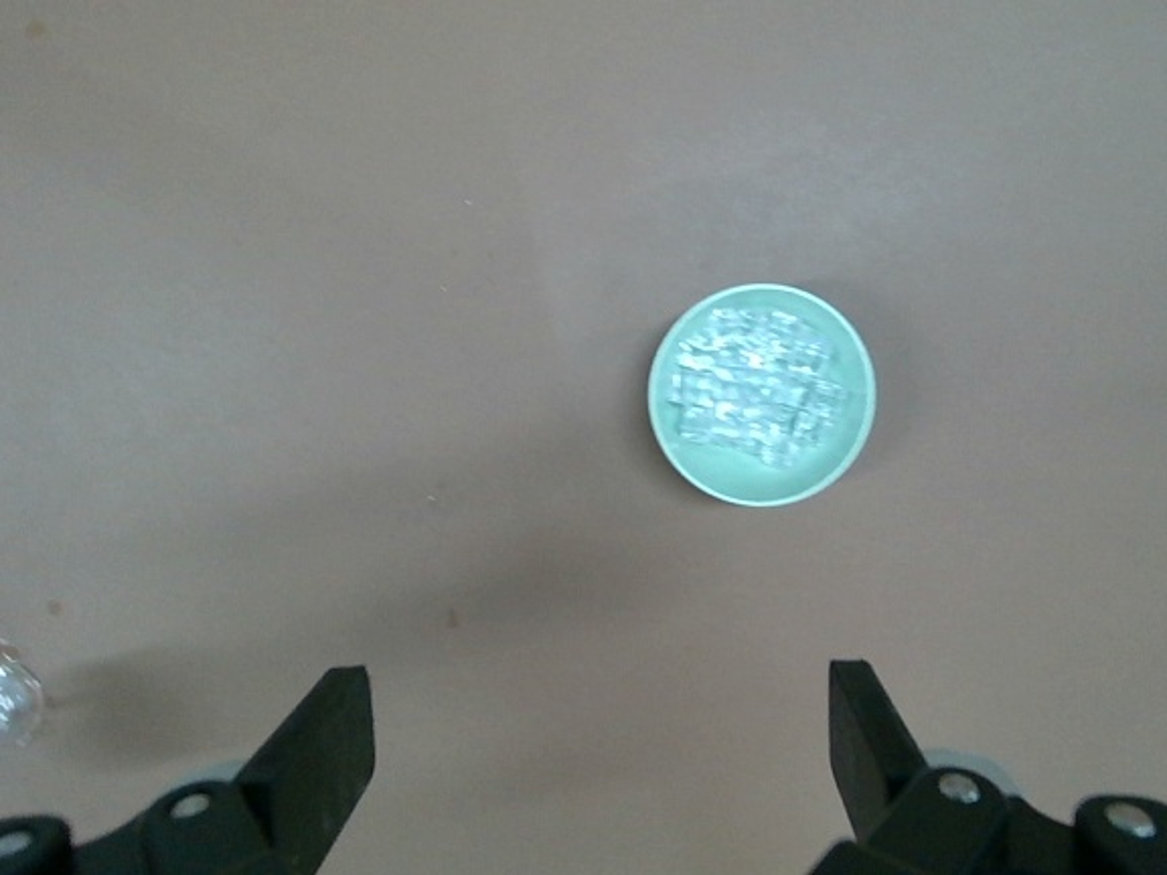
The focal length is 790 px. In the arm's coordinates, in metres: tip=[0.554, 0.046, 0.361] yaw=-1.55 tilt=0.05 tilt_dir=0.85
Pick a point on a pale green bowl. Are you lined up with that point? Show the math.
Pale green bowl: at (677, 450)
Spot straight below the gripper: (653, 437)
Offset right in the image ≈ 0.016 m
Offset up in the image ≈ -0.003 m
Image right, in the arm's axes = (cos(yaw), sin(yaw)) = (cos(-1.55), sin(-1.55)) = (0.021, -1.000)
Image up, in the arm's axes = (-sin(yaw), cos(yaw)) = (1.000, 0.021)
Move = offset right * image right + offset up * image up = 0.016 * (0.021, -1.000) + (-0.003) * (1.000, 0.021) = (-0.003, -0.016) m
Goal = tip + move = (0.554, 0.046) + (-0.003, -0.016) = (0.551, 0.030) m
Distance to move = sqrt((-0.003)^2 + (-0.016)^2) = 0.016 m
Lined up (within 0.02 m)? 0.016 < 0.02, so yes
